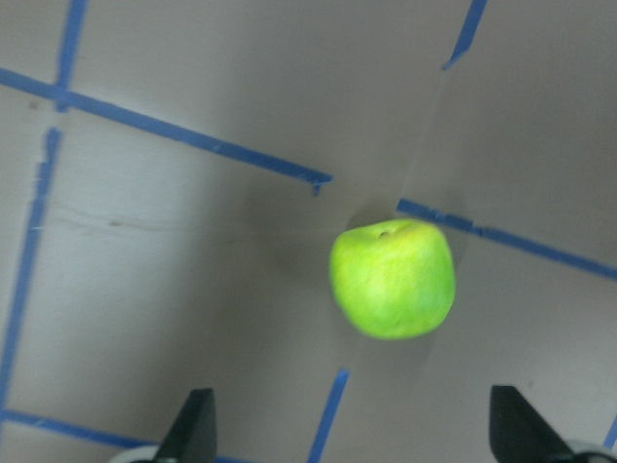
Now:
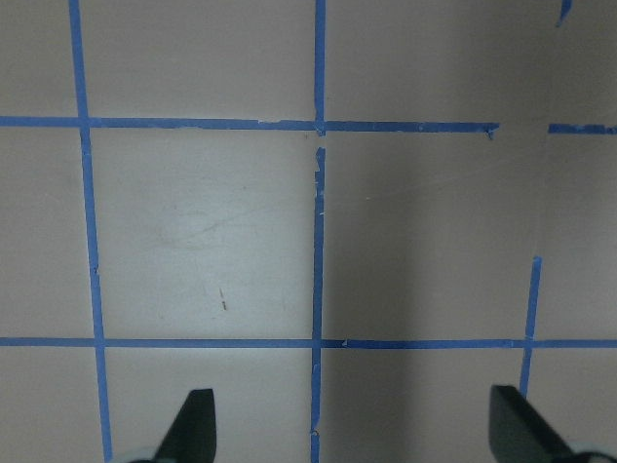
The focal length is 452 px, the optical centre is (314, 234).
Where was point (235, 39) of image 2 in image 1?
out of view
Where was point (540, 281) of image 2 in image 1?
[337, 405]
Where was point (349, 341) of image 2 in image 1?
[43, 423]
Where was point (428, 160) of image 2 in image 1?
[219, 196]
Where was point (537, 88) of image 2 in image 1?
[397, 143]
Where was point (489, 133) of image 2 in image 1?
[315, 185]
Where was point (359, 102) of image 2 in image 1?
[133, 80]
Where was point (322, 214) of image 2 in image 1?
[39, 229]
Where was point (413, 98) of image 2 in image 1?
[217, 101]
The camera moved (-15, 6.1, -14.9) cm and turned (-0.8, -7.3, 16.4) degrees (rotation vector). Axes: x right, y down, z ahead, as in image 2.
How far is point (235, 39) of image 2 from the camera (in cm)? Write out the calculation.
Match in image 1: out of view, so can't triangulate
Depth ≈ 44.3 cm
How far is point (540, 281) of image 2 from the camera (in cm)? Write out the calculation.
Match in image 1: (337, 405)
Lens distortion: small
Without the rotation = (337, 405) rotated by (0.8, 7.3, -16.4) degrees = (442, 380)
Disparity in y = 380 - 281 = 99 px
Pixels from centre = 380 - 234 = 146 px
Depth = (focal length * move down - pixels from centre * move ahead) / disparity = (452 * 6.1 - 146 * (-14.9)) / 99 = (2757.2 - (-2175.4)) / 99 = 4932.6 / 99 = 49.8 cm
